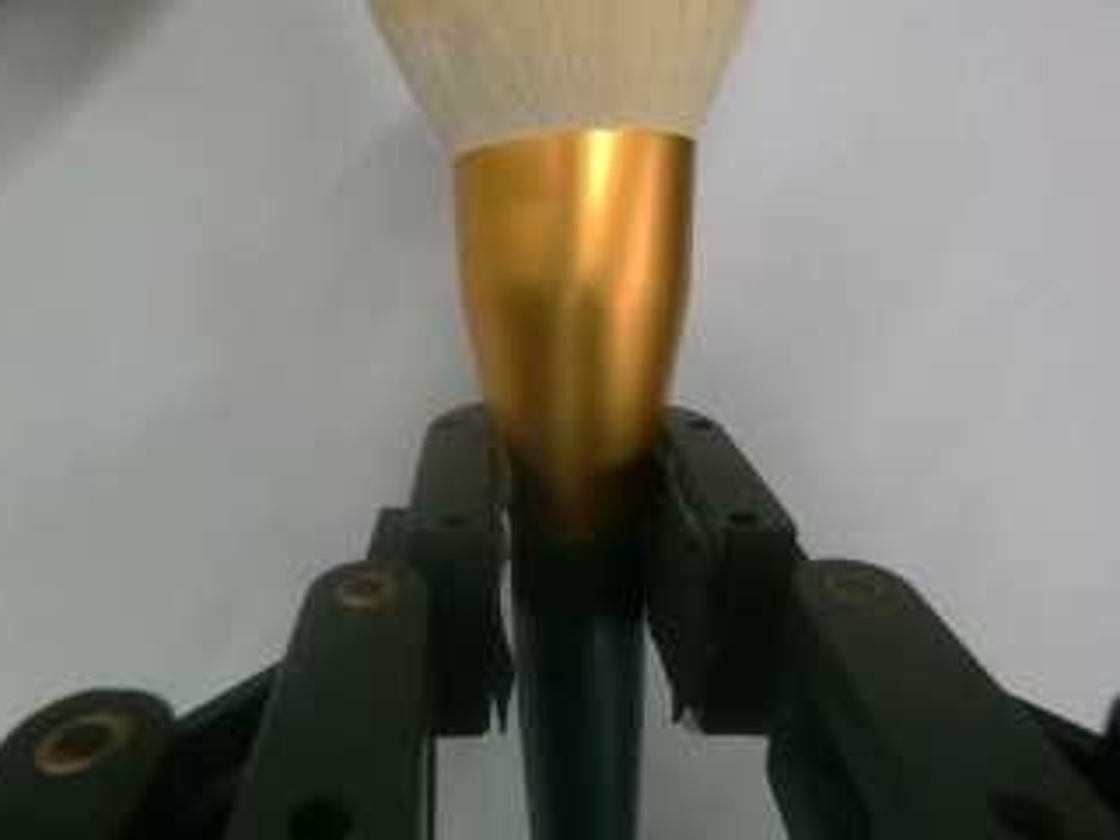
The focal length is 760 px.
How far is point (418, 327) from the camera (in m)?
0.140
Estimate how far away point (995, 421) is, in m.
0.164
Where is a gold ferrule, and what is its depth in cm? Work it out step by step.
Position in the image: (575, 197)
Endpoints: (574, 131), (574, 544)
Size in pixels = 544 − 131 = 413 px
Actual size ≈ 4.1 cm
Distance from the camera = focal length × actual size ÷ size in pixels = 760 × 4.1 ÷ 413 = 7.5 cm
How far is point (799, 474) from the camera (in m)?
0.153
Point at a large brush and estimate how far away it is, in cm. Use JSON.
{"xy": [565, 85], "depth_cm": 6.8}
